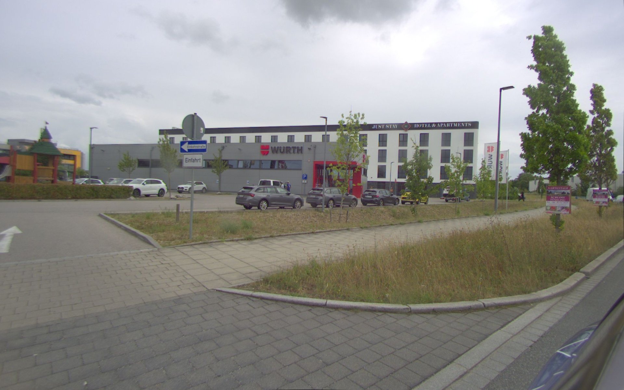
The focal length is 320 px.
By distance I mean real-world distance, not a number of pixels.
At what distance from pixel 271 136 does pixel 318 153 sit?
36464mm

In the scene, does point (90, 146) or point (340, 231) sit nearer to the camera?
point (340, 231)

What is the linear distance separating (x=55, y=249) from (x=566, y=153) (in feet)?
43.8

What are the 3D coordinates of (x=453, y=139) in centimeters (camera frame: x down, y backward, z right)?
(-972, -6298, 2839)

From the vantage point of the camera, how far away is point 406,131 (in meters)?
65.5

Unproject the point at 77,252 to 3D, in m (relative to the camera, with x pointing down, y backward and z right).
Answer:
(1.10, -6.08, -4.34)

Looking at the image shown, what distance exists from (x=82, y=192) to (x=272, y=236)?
21.3 metres

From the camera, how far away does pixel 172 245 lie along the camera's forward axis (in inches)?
268

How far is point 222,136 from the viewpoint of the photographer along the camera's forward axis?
257 ft

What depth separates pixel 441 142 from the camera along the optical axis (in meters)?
63.6

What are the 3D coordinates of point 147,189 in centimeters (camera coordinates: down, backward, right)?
(-18, -2957, -1474)

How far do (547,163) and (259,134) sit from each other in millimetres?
68991

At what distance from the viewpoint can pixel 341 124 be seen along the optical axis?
16076 mm

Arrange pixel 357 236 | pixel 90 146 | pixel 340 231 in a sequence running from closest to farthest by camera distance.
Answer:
1. pixel 357 236
2. pixel 340 231
3. pixel 90 146

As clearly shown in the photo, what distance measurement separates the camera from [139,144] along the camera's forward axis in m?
48.6

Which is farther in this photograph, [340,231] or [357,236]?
[340,231]

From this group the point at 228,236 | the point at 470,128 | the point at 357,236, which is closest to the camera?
the point at 228,236

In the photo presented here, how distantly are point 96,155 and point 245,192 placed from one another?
44770mm

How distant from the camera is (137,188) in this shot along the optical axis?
2869 centimetres

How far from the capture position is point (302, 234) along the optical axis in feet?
29.1

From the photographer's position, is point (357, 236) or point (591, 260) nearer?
point (591, 260)

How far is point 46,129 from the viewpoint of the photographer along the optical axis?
80.1 ft

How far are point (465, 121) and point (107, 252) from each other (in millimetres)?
67248
